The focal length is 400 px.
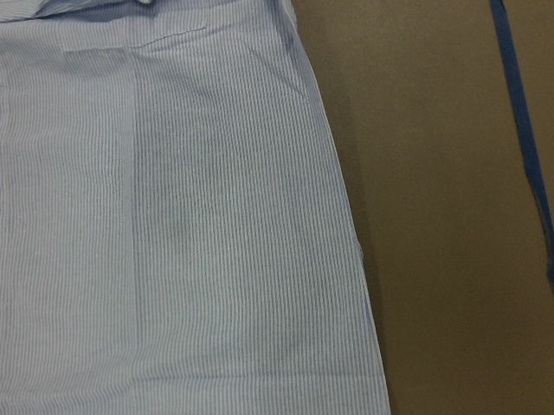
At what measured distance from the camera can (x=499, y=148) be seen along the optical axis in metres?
0.264

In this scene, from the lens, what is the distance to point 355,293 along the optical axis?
0.254 meters

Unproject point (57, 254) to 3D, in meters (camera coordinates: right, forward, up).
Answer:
(-0.159, 0.289, -0.035)

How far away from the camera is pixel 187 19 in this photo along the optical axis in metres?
0.308

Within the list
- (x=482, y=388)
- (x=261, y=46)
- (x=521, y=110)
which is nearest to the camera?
(x=482, y=388)

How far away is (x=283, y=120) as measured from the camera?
28.5cm

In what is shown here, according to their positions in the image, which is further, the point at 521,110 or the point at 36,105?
the point at 36,105

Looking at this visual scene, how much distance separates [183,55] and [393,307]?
0.234 meters

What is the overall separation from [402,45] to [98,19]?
9.24 inches

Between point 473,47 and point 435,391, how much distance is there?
230mm

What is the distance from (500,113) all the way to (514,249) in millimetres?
91

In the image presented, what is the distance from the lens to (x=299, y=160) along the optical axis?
279 mm

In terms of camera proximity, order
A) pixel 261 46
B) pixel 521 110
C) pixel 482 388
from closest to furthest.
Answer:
pixel 482 388 < pixel 521 110 < pixel 261 46

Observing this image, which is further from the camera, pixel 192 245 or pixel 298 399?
pixel 192 245

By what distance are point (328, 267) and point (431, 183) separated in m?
0.088

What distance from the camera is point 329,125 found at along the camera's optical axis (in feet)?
0.924

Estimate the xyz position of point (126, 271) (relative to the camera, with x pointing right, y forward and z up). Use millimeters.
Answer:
(-105, 279, -45)

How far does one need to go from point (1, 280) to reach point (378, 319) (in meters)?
0.268

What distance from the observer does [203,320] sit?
26.6 centimetres

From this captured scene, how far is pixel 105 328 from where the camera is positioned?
0.898 feet

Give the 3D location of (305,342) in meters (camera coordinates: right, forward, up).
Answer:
(0.018, 0.256, -0.087)

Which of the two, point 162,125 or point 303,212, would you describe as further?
point 162,125

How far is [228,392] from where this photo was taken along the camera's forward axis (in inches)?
9.95
